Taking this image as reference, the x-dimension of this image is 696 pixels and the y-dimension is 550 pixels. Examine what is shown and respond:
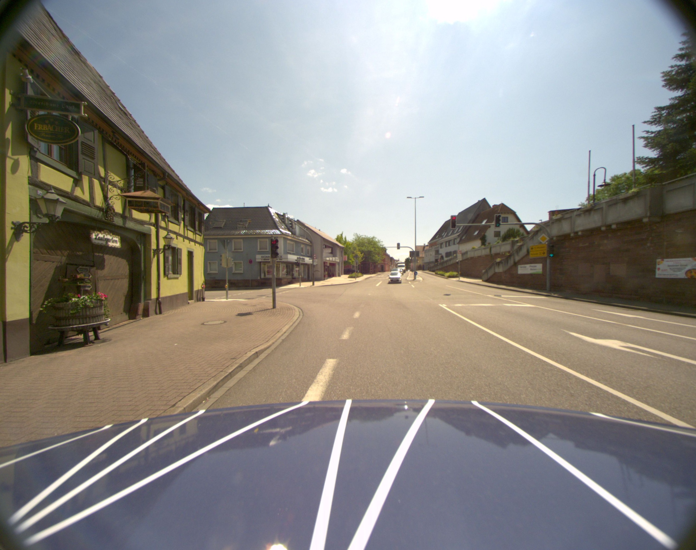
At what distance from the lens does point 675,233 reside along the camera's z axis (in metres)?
10.6

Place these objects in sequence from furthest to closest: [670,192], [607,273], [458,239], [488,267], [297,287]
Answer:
[458,239] → [488,267] → [297,287] → [607,273] → [670,192]

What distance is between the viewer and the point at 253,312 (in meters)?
11.3

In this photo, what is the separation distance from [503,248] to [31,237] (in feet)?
119

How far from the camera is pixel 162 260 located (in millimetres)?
10915

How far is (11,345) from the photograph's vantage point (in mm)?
4698

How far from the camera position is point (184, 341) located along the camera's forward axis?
21.5 feet

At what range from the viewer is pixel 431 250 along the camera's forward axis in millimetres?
76352

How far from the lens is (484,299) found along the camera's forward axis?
1458 centimetres

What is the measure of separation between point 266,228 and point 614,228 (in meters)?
30.9

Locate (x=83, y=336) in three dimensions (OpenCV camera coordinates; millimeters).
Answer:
(-6092, 1338, 5606)

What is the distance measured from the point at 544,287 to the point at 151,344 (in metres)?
24.1

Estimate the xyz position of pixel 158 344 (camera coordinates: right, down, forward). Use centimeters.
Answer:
(-493, 172, 633)

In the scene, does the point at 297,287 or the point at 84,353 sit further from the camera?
the point at 297,287

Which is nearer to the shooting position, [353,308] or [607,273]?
[353,308]

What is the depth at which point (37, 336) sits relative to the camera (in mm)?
5547

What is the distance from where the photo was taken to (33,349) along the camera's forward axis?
526 centimetres

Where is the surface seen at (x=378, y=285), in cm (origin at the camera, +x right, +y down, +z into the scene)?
(340, 93, 2865)

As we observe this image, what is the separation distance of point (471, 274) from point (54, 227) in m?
44.2

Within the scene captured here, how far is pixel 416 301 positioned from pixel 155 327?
38.8 feet

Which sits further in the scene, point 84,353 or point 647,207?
point 647,207

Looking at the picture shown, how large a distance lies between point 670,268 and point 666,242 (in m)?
1.17

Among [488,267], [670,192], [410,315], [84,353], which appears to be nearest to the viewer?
[84,353]
